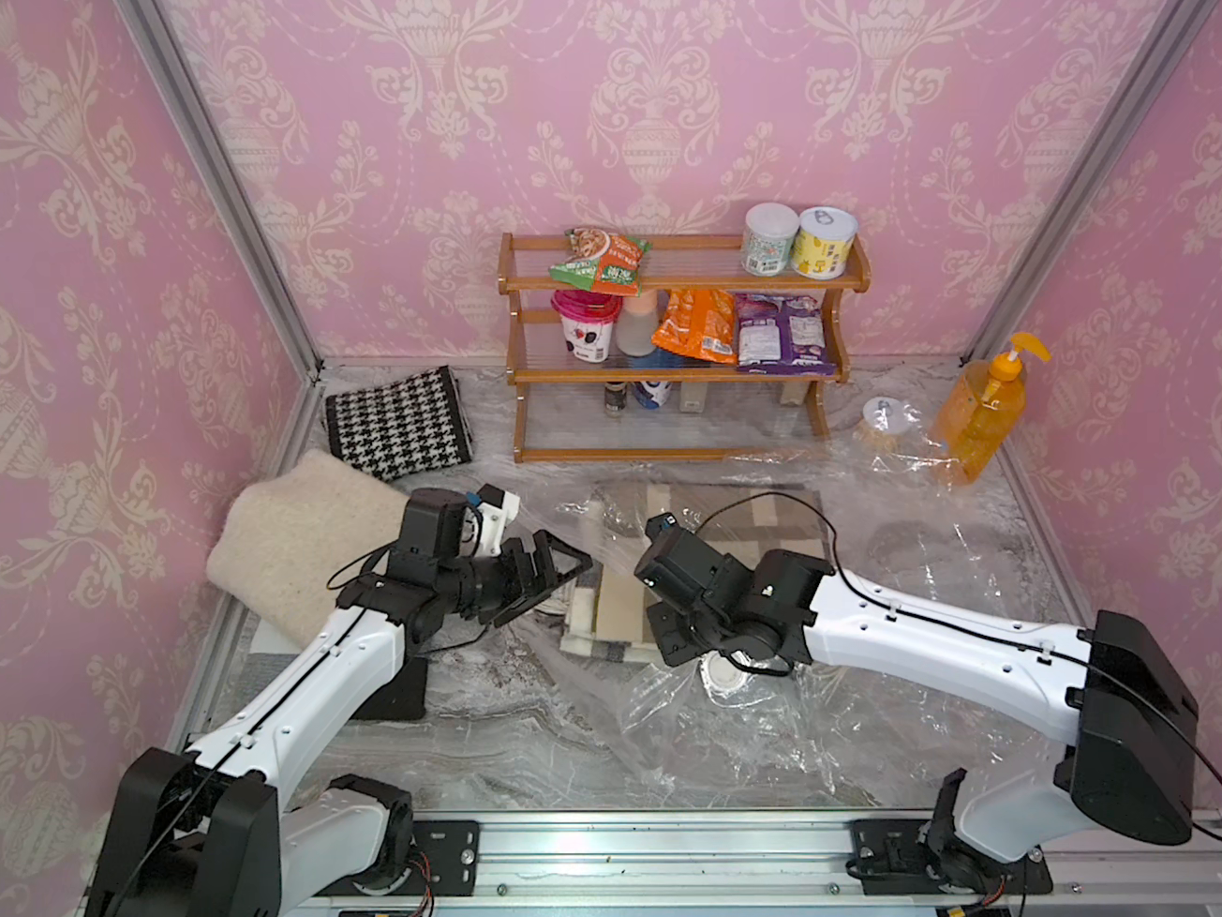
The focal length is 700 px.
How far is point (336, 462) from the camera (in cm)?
102.2
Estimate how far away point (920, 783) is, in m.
0.807
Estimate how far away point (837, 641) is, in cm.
52.2
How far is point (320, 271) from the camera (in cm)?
112.0
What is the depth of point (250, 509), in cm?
96.7
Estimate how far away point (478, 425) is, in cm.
114.2
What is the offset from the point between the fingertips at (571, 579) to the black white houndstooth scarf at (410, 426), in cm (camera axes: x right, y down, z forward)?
-26.4, -18.1, 26.8
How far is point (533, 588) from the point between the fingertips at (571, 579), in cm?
10.0
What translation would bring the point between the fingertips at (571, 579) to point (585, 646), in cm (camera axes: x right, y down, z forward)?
1.4, 9.9, 6.6
